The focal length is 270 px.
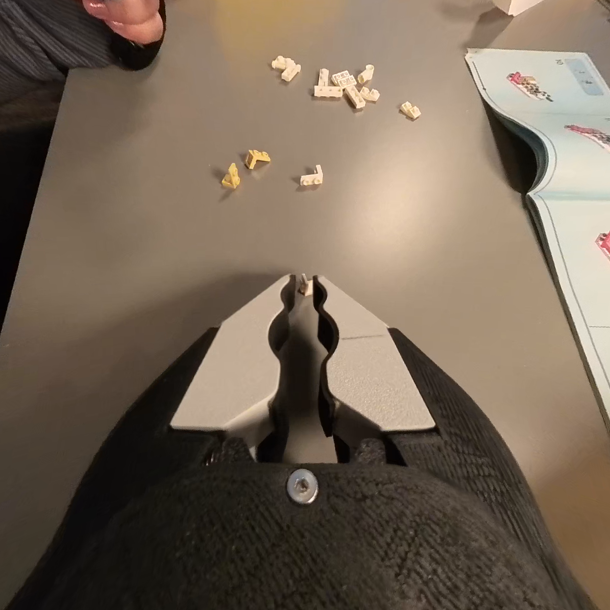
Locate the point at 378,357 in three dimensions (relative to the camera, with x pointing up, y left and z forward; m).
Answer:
(-0.016, -0.023, 0.084)

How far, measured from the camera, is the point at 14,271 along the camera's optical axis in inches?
10.08

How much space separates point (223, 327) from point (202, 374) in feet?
0.07

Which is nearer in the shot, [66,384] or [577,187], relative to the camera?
[66,384]

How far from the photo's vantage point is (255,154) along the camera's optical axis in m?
0.19

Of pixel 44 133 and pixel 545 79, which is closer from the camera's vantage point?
pixel 545 79

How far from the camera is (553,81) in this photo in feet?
0.82

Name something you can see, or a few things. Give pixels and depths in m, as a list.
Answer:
- white bracket [312,178]: 0.190 m
- table [159,258]: 0.169 m
- open instruction booklet [571,155]: 0.183 m

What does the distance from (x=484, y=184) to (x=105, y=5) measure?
300mm

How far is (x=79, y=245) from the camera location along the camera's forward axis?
170 millimetres

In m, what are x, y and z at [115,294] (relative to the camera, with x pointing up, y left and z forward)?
(0.007, 0.113, 0.159)

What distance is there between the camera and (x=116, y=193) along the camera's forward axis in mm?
185

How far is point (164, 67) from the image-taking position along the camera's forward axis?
0.23 meters

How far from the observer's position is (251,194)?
19.0cm

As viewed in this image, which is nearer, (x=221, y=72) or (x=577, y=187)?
(x=577, y=187)

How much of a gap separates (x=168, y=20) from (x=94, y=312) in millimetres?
307

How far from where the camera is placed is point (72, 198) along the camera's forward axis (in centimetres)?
18.2

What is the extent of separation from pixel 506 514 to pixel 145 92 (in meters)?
0.33
